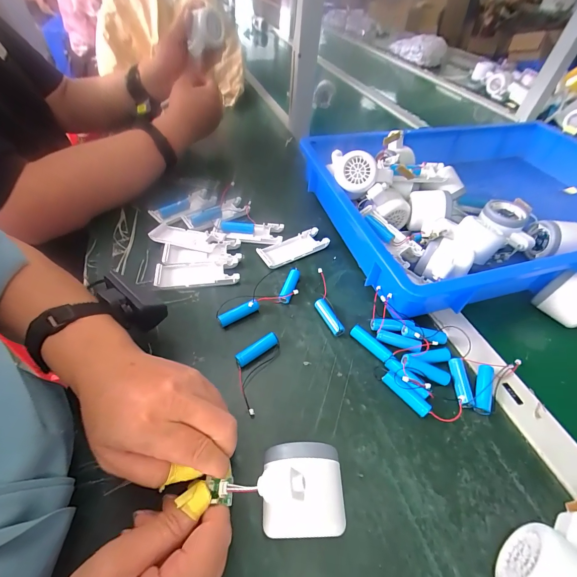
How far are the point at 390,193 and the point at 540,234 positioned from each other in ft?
0.724

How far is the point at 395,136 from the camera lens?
50.8cm

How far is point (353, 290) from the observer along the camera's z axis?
394 millimetres

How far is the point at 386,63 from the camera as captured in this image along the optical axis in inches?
51.43

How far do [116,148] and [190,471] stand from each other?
0.467 metres

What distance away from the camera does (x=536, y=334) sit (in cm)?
37.5

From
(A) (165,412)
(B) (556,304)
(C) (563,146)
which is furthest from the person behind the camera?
(C) (563,146)

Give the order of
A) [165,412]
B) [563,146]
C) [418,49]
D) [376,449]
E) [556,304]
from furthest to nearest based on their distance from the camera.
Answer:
[418,49], [563,146], [556,304], [376,449], [165,412]

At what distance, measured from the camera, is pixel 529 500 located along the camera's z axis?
250 mm

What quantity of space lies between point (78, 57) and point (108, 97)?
1.192 m

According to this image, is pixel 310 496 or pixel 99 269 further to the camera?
pixel 99 269

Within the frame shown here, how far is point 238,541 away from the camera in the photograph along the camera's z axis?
224 millimetres

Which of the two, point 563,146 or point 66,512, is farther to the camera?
point 563,146

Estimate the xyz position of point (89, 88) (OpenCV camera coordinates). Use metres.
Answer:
(-0.431, -0.433, 0.637)

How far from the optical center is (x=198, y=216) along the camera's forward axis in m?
0.462

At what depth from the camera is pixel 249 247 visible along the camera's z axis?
0.435 metres

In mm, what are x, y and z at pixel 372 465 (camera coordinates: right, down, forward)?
(75, 158, 263)

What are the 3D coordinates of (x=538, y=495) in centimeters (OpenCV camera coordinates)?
(21.5, 17.8, 25.2)

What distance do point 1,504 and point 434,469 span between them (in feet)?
1.040

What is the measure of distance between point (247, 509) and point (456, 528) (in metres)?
0.169

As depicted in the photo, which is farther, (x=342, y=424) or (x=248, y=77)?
(x=248, y=77)

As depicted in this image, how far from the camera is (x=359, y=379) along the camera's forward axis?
12.36 inches

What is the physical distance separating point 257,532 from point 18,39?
0.973 metres
